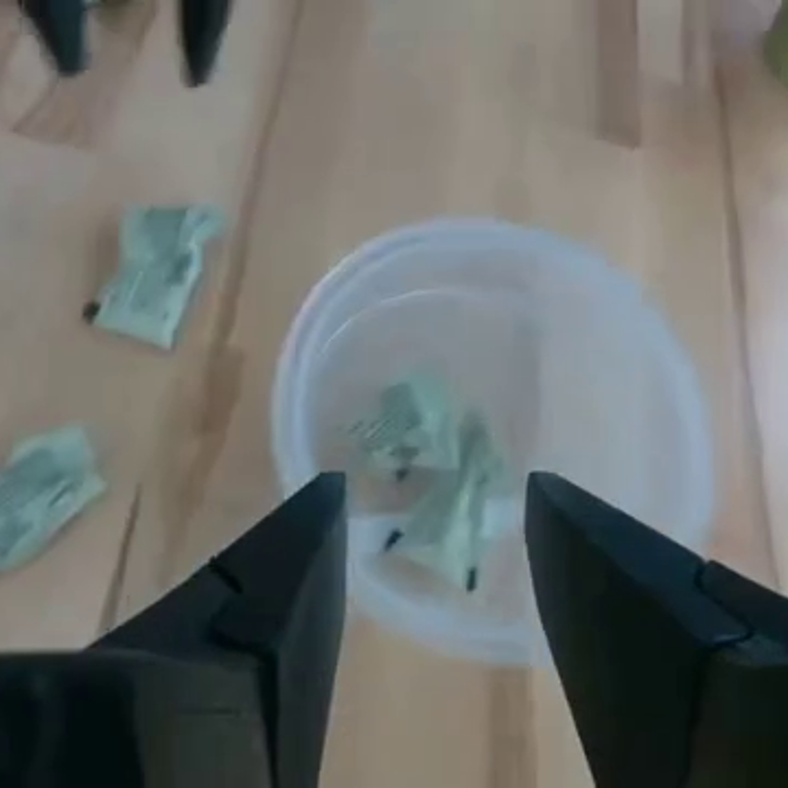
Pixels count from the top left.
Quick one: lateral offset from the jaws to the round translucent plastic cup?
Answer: Right 1.4 centimeters.
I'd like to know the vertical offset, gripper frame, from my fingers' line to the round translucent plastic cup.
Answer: Up 0.9 centimeters.
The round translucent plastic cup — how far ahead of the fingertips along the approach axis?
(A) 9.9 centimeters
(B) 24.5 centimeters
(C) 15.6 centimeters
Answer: (A)
